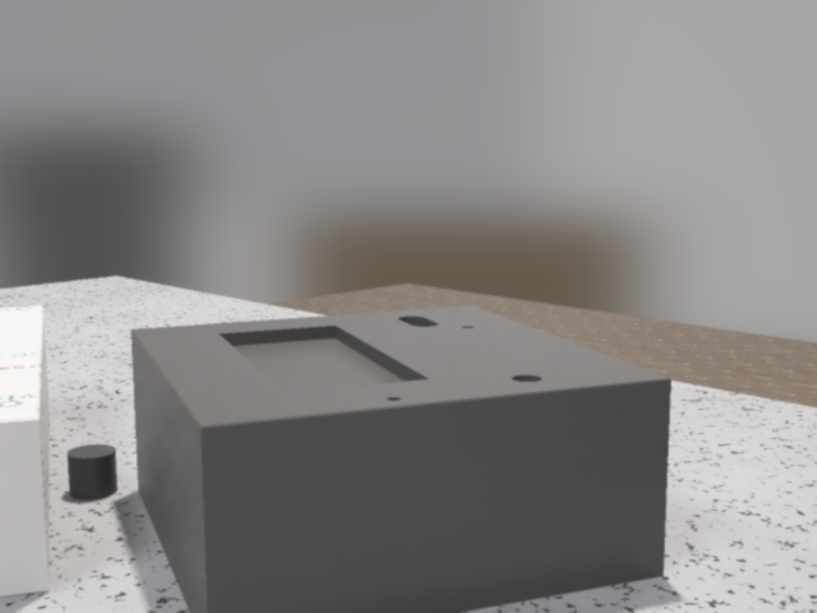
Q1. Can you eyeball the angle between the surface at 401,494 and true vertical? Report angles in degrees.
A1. 0

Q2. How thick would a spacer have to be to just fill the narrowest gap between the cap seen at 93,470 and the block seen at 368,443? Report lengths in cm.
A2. 0.8

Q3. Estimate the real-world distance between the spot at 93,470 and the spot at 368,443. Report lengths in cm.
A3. 16.7

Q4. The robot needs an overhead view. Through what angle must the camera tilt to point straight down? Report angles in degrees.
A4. 80

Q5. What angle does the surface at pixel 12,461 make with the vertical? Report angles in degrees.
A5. 0

